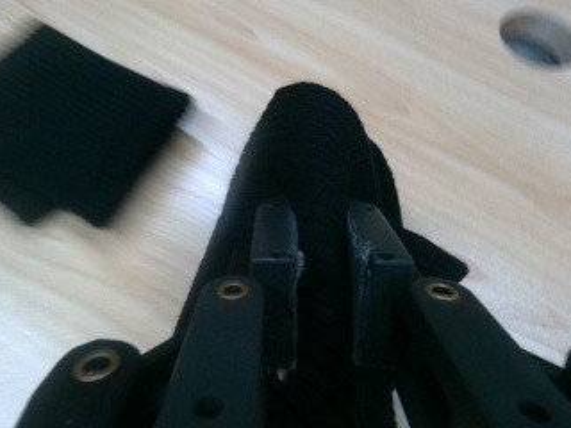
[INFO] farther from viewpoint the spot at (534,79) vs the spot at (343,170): The spot at (534,79)
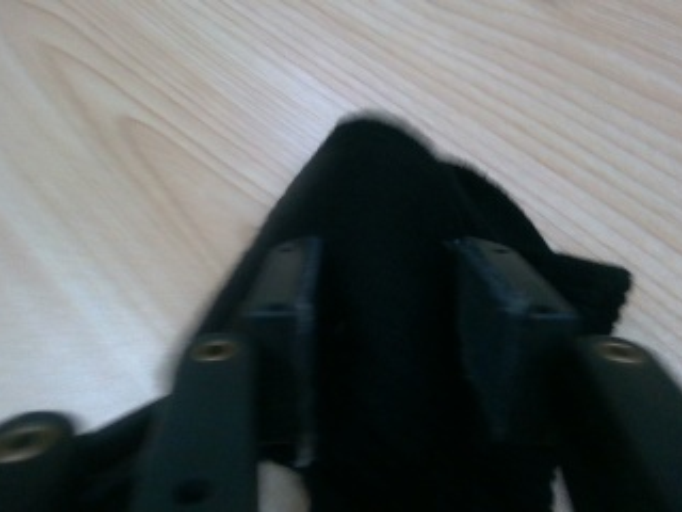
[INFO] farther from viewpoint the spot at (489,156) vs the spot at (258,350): The spot at (489,156)
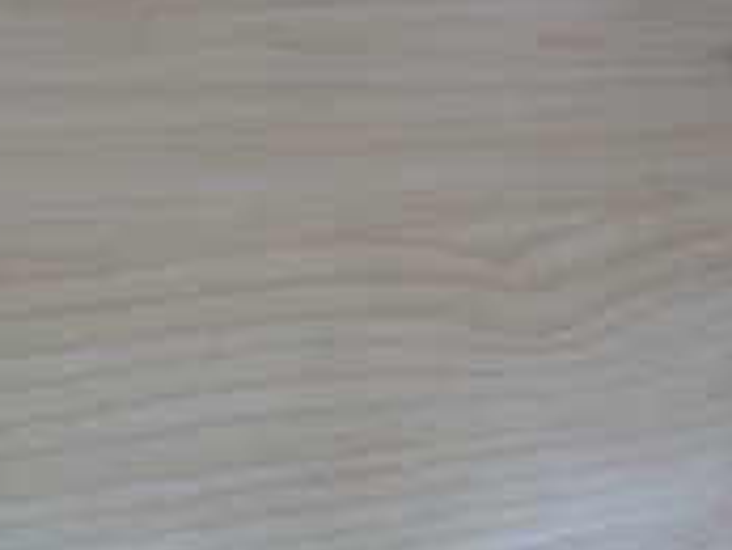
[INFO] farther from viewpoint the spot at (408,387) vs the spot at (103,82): The spot at (103,82)
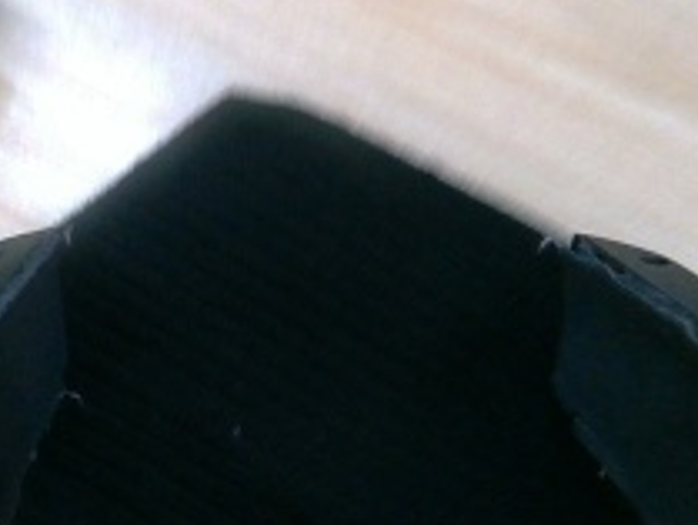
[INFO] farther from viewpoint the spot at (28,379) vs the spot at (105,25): The spot at (105,25)
